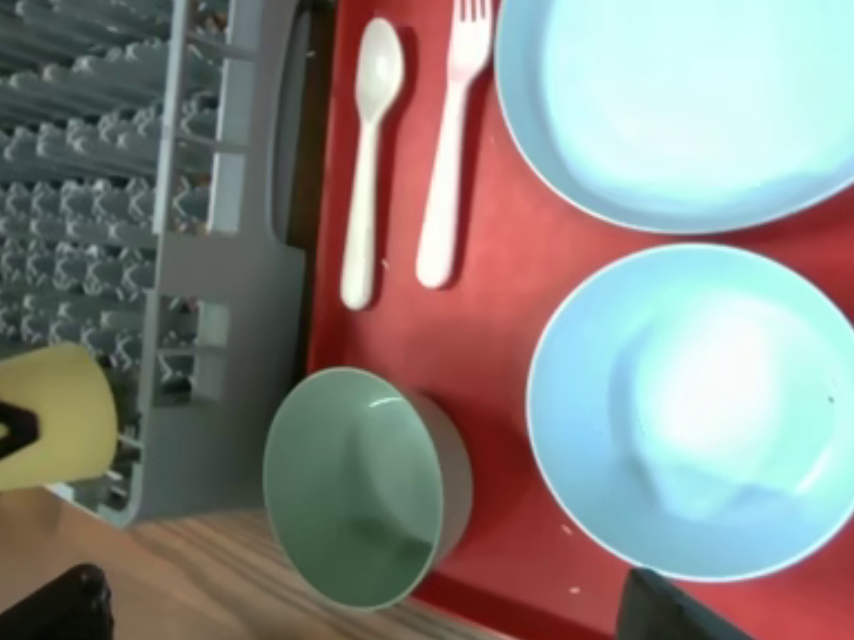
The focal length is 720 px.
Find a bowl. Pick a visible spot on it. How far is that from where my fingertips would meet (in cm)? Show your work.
Where the fingertips would meet: at (361, 599), depth ~ 9.5 cm
Bowl: at (708, 405), depth ~ 29.2 cm
Ahead = object depth - fingertip depth = 29.2 - 9.5 = 19.7 cm
Right of the fingertips ~ 14.1 cm
Down from the fingertips ~ -0.6 cm
Total distance = sqrt(ahead**2 + right**2 + down**2) = sqrt(19.7**2 + 14.1**2 + (-0.6)**2) = 24.2 cm
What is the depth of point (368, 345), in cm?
41.2
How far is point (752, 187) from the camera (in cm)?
28.2
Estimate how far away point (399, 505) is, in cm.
39.2
